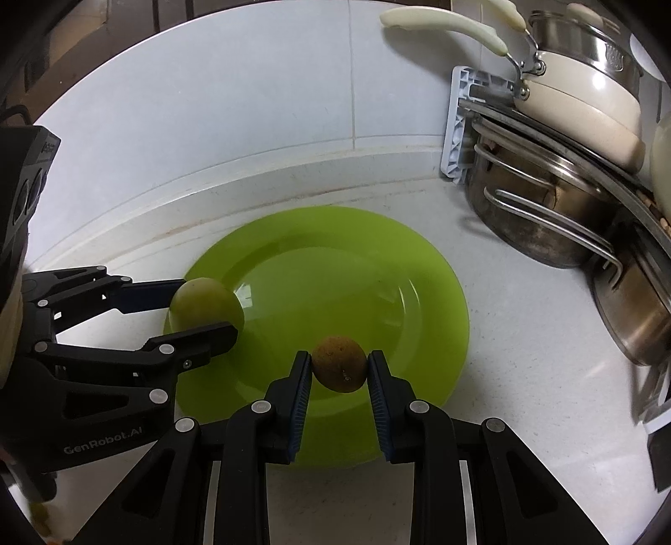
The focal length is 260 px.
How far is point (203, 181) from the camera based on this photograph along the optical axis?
25.2cm

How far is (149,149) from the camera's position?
20.0 centimetres

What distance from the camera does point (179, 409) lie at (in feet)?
0.459

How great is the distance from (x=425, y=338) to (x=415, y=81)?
0.294 meters

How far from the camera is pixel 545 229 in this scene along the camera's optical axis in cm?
18.5

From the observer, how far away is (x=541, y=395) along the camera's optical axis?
133 mm

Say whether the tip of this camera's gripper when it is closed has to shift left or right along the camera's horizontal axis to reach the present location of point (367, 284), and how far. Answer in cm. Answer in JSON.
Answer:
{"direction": "right", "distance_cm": 2.0}

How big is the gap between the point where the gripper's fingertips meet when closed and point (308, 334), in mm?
51

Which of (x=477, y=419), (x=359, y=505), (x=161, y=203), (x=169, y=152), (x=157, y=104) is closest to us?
(x=359, y=505)

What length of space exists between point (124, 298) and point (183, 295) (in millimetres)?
40

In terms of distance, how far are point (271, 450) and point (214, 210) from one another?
0.286m

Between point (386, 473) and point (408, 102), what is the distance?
364 mm

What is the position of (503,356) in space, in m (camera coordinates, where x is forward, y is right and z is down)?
(0.157, 0.120, 0.050)

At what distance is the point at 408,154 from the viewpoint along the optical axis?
0.292m

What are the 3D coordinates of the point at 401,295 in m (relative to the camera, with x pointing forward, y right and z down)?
(0.189, 0.046, 0.005)

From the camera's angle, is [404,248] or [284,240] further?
[284,240]

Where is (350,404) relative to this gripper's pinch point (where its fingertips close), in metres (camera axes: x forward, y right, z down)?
(0.006, 0.005, 0.029)

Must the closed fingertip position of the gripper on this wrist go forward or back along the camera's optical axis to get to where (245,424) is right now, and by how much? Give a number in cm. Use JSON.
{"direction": "back", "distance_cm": 6.3}

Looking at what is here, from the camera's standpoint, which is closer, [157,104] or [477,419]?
[477,419]

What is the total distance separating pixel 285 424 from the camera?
0.072 metres

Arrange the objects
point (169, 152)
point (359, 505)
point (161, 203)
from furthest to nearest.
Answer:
point (161, 203), point (169, 152), point (359, 505)

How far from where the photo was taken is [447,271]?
184mm

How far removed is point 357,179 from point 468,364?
24.7 centimetres

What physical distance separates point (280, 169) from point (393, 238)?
0.153m

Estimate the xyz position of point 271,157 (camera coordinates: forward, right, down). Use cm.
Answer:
(26.3, -7.8, -15.0)

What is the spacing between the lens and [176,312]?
0.132 meters

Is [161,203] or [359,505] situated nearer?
[359,505]
